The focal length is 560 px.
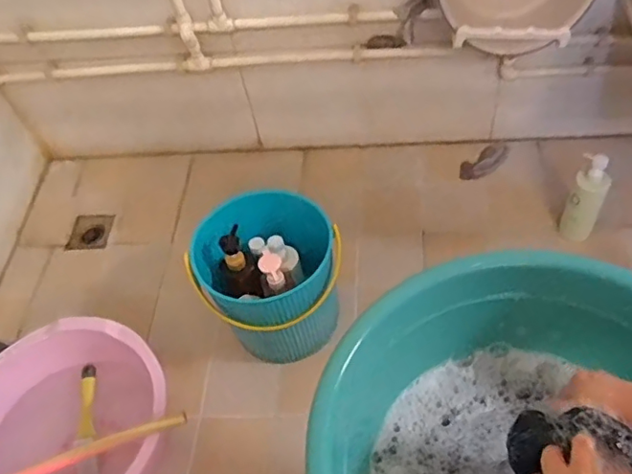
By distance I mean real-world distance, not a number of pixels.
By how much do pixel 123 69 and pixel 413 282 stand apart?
1.076 meters

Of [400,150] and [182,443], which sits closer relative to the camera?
[182,443]

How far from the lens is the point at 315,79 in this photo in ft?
4.720

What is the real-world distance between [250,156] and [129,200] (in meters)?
0.333

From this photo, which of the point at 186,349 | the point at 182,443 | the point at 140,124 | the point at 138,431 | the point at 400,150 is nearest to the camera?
the point at 138,431

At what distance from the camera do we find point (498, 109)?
146.9 centimetres

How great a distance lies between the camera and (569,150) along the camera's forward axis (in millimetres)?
1466

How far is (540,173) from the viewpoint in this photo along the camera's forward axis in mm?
1461

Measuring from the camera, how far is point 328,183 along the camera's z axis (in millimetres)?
1436

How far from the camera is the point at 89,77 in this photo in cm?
144.5

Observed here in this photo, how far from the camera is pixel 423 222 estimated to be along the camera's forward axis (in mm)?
1396

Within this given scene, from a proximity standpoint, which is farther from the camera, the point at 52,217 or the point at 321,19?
the point at 52,217

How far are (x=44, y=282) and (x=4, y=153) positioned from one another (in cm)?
33.7

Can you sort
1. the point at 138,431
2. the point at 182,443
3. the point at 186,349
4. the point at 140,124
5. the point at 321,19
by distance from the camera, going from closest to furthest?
the point at 138,431 < the point at 182,443 < the point at 186,349 < the point at 321,19 < the point at 140,124

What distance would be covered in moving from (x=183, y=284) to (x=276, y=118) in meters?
0.544

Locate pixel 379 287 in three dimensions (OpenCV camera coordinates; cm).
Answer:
(14.9, 12.0, 127.0)

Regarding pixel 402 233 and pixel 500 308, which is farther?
pixel 402 233

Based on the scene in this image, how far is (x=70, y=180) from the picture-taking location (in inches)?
63.57

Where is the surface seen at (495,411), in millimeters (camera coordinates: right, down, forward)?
(217, 210, 638)

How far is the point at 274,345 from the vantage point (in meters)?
1.155

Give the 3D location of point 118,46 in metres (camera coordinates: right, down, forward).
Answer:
(-0.432, -0.411, 1.361)

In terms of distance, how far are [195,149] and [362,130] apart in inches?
18.26

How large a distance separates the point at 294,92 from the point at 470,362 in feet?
3.162
